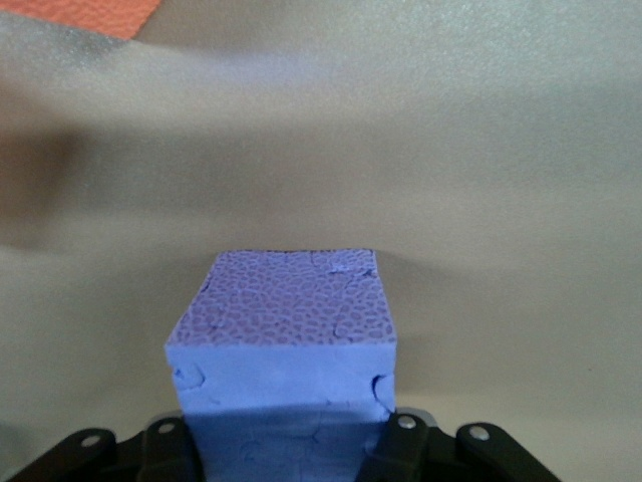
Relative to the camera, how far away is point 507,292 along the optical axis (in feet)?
0.513

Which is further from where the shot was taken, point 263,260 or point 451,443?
point 263,260

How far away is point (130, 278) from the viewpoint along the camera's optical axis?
0.517 ft

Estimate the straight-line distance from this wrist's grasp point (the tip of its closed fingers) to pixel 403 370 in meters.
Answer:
0.047

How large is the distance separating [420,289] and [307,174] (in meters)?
0.065

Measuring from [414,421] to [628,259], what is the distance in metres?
0.109

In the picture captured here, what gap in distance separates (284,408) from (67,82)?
12.7 cm

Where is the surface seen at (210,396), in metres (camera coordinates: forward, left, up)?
(0.107, 0.031, -0.043)

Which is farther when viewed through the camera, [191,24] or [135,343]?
[135,343]

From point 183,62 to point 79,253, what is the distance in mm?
86

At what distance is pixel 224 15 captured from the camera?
0.121 m

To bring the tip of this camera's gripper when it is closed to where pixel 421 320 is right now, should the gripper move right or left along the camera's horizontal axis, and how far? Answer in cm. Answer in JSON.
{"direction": "right", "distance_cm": 5.2}

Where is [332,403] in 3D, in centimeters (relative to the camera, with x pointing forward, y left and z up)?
(10.8, -0.3, -4.5)

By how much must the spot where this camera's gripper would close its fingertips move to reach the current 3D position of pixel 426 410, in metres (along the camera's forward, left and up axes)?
(0.017, -0.059, -0.019)

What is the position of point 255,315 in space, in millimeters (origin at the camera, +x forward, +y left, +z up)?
(112, 20, -21)

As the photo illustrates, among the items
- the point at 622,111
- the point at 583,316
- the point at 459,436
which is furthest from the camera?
the point at 583,316

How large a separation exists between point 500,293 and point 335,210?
0.248ft

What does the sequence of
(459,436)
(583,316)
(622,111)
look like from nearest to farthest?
1. (459,436)
2. (622,111)
3. (583,316)

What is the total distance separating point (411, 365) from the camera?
17.1 cm

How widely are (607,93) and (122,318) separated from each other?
201mm

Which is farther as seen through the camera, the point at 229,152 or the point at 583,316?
the point at 583,316

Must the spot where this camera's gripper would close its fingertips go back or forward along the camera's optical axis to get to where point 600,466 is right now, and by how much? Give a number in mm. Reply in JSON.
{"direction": "forward", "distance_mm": 28}

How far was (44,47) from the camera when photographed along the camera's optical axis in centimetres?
12.6

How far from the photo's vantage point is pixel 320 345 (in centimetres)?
9.9

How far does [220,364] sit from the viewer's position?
10.3 cm

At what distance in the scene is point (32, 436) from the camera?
0.631 feet

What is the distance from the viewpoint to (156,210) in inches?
5.77
